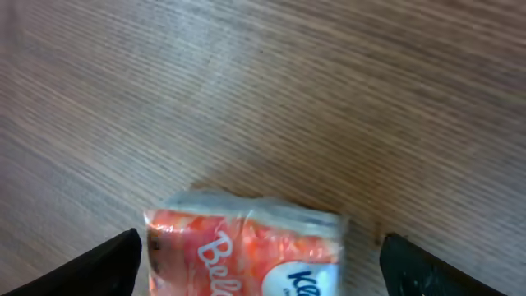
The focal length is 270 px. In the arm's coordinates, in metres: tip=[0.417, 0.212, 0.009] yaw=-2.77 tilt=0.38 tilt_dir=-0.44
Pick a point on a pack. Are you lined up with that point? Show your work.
Pack: pixel (247, 247)
Spot straight below the gripper: (260, 244)
Offset right in the image ≈ -0.002 m
Offset up in the image ≈ 0.004 m
Image right, in the arm's axes = (cos(yaw), sin(yaw)) = (cos(-2.77), sin(-2.77)) = (-0.932, -0.363)
Image up, in the arm's axes = (-sin(yaw), cos(yaw)) = (0.363, -0.932)
Move = offset right * image right + offset up * image up = -0.002 * (-0.932, -0.363) + 0.004 * (0.363, -0.932) = (0.003, -0.003) m
Target = tip + move = (0.417, 0.212) + (0.003, -0.003) = (0.420, 0.209) m
Distance to move = sqrt(0.003^2 + (-0.003)^2) = 0.004 m
Lined up (within 0.02 m)? 0.004 < 0.02, so yes
